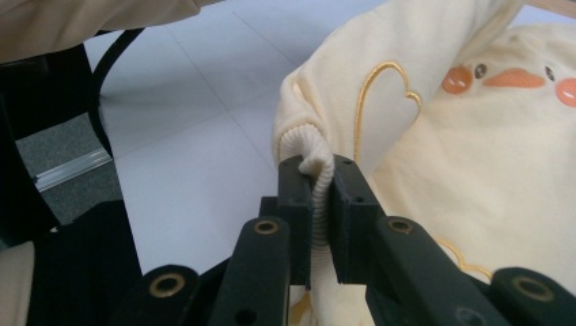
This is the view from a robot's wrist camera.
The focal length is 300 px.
How much distance separates the camera from the point at x=396, y=230 (mm)?
Answer:
71 mm.
More than 500 mm between the camera and the point at x=232, y=87? Reply YES or NO.
Answer:
NO.
Find the distance between the ribbed cuff at x=317, y=166 and the camera. In mm, please.
Answer:
96 mm.
